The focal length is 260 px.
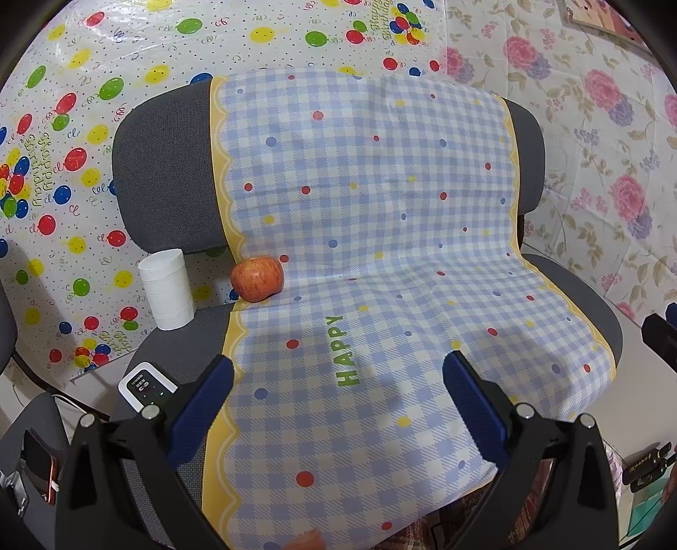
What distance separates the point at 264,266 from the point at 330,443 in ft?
0.855

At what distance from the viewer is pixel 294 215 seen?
0.381 metres

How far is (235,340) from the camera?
0.328 meters

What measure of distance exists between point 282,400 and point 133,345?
53.3 centimetres

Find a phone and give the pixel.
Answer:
[40,465]

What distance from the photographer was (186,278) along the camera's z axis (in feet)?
1.137

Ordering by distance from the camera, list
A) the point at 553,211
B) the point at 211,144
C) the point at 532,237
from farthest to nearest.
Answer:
the point at 532,237 → the point at 553,211 → the point at 211,144

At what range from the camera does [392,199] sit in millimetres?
413

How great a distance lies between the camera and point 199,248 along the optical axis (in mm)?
370

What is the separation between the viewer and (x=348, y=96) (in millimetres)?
320

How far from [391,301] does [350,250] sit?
0.397ft

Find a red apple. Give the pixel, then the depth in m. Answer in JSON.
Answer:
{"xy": [257, 284], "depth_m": 0.369}

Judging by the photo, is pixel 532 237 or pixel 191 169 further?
pixel 532 237

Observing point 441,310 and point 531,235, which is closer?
point 441,310

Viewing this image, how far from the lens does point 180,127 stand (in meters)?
0.282

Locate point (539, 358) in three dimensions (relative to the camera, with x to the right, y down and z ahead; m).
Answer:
(0.268, 0.096, 0.261)

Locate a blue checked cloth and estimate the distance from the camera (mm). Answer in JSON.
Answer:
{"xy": [381, 262], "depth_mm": 469}

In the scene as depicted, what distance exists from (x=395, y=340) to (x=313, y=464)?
17.0cm

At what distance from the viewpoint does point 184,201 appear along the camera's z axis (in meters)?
0.325

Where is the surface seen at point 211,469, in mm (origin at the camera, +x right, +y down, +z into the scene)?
(-120, 175, 181)

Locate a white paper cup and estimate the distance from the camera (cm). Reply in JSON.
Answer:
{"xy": [167, 289], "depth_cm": 31.3}
